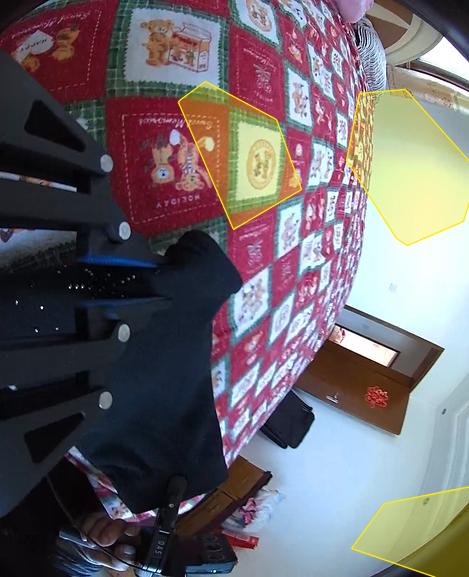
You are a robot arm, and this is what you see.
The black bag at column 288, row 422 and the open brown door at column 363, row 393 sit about 1.08 meters from each other.
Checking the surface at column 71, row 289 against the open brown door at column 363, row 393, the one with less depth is the surface at column 71, row 289.
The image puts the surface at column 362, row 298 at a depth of 2.21 meters.
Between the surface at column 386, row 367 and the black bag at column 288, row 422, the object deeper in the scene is the surface at column 386, row 367.
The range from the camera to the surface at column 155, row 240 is 0.15 meters.
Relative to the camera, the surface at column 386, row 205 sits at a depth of 1.65 meters.
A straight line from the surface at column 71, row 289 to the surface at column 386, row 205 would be 2.43 meters long.
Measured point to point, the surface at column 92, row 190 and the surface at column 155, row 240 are 0.09 meters apart.
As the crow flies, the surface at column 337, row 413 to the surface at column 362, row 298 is 1.41 meters.
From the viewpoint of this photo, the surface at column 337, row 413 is 2.05 meters away.
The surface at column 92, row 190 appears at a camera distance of 0.06 meters.
